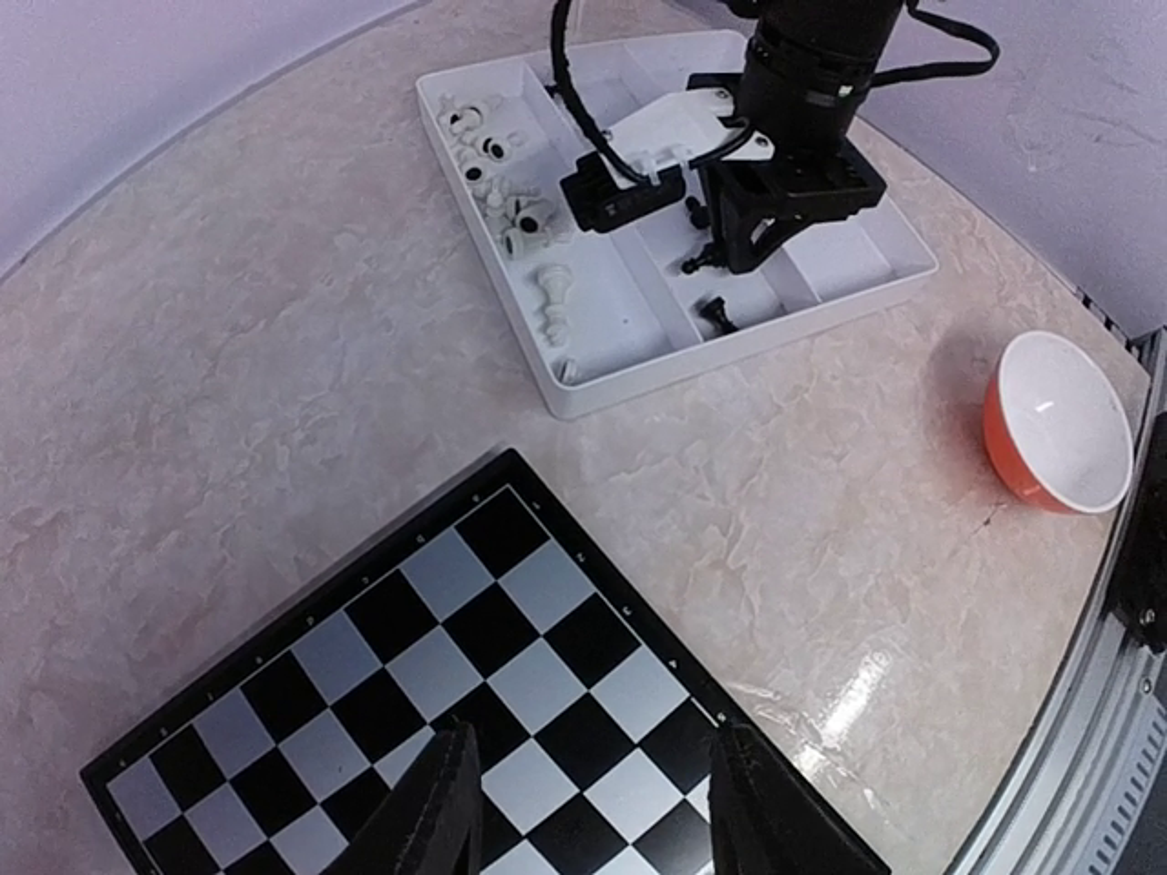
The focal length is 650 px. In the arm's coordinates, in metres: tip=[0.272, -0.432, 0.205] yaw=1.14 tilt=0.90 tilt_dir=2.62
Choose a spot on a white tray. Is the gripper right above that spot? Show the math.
White tray: at (639, 341)
Going straight down, the gripper lands at: (548, 735)
Error right in the picture ≈ 0.051 m
Error up in the picture ≈ 0.204 m
Picture right, in the arm's axes = (cos(yaw), sin(yaw)) = (cos(1.14), sin(1.14)) = (0.418, 0.909)
Picture up, in the arm's axes = (-sin(yaw), cos(yaw)) = (-0.909, 0.418)
Move = error right · picture right + error up · picture up = 0.051 · (0.418, 0.909) + 0.204 · (-0.909, 0.418) = (-0.164, 0.132) m
Goal = tip + move = (0.272, -0.432) + (-0.164, 0.132) = (0.108, -0.300) m
Length of the move = √((-0.164)² + 0.132²) = 0.211 m
Lined up (within 0.02 m)? 0.211 ≥ 0.02, so no
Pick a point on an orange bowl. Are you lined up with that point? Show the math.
Orange bowl: at (1060, 447)
Going straight down, the gripper lands at: (548, 735)
Error right in the picture ≈ 0.325 m
Error up in the picture ≈ 0.137 m
Picture right, in the arm's axes = (cos(yaw), sin(yaw)) = (cos(1.14), sin(1.14)) = (0.418, 0.909)
Picture up, in the arm's axes = (-sin(yaw), cos(yaw)) = (-0.909, 0.418)
Move = error right · picture right + error up · picture up = 0.325 · (0.418, 0.909) + 0.137 · (-0.909, 0.418) = (0.011, 0.353) m
Goal = tip + move = (0.272, -0.432) + (0.011, 0.353) = (0.283, -0.079) m
Length of the move = √(0.011² + 0.353²) = 0.353 m
Lined up (within 0.02 m)? 0.353 ≥ 0.02, so no
